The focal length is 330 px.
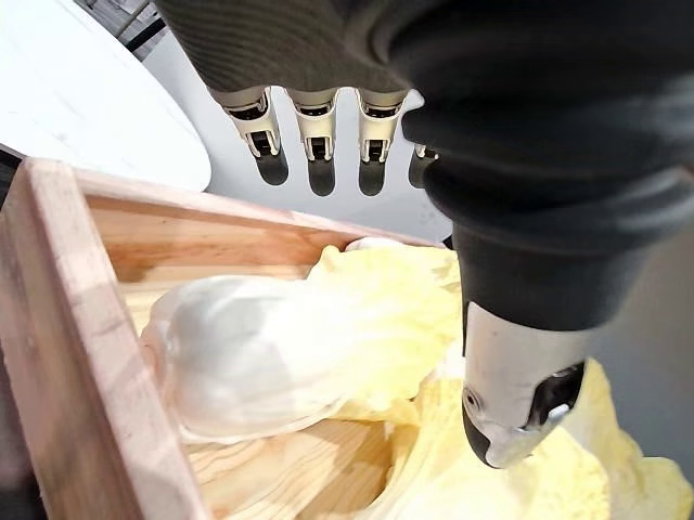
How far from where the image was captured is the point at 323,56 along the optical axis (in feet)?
0.26

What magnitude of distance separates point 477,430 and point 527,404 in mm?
26

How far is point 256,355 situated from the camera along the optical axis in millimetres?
126

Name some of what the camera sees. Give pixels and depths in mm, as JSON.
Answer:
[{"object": "wooden crate", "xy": [76, 326], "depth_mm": 94}, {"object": "corner cabbage", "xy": [270, 356], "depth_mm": 130}]

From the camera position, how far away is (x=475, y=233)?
2.66 inches

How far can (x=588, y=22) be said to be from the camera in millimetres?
40

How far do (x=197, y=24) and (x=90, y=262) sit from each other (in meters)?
0.08

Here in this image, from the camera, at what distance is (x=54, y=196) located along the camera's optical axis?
0.360 feet

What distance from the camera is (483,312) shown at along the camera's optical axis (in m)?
0.08

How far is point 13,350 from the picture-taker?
0.387 feet

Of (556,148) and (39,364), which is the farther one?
(39,364)

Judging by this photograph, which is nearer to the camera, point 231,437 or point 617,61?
point 617,61

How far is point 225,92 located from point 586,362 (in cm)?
12.9

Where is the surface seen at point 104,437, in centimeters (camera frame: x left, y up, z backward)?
(6.7, -4.4, -8.7)

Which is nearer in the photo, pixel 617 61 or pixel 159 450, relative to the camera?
pixel 617 61

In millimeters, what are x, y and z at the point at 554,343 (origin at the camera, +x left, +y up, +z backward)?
(-48, -18, -79)

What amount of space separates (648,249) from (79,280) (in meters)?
0.15

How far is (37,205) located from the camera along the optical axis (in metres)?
0.10
